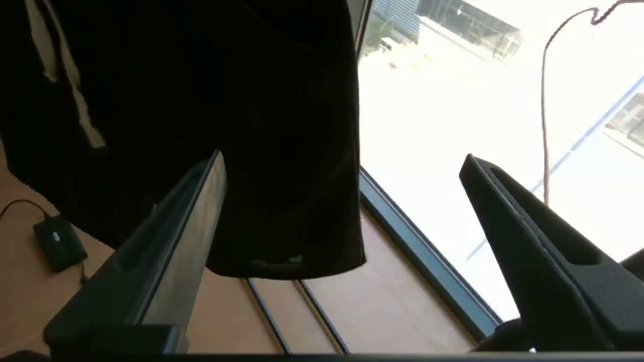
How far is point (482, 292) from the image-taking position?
1.179 meters

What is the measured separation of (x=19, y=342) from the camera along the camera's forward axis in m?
0.976

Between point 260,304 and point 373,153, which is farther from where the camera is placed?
point 373,153

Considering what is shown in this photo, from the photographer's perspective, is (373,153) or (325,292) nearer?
(325,292)

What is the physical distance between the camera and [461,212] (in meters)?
1.212

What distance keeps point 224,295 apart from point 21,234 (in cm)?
81.9

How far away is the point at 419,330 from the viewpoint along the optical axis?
109.7 centimetres

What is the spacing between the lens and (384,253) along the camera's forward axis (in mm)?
1274

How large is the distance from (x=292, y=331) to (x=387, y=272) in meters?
0.410

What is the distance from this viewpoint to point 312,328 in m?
1.080

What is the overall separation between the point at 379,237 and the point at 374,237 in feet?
0.069

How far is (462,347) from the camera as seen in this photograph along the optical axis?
1086 millimetres

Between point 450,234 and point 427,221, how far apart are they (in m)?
0.116

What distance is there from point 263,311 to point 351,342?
30.9cm

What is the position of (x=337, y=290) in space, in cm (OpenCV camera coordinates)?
(6.1, 38.3, 115.8)

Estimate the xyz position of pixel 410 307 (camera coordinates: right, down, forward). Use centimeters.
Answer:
(31.6, 44.1, 114.5)

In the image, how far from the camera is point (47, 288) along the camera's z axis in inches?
42.88

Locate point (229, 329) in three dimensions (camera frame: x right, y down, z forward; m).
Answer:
(-0.294, 0.477, 1.051)

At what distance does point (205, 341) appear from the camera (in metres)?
1.023

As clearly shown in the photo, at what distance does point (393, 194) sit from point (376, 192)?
8.8 cm
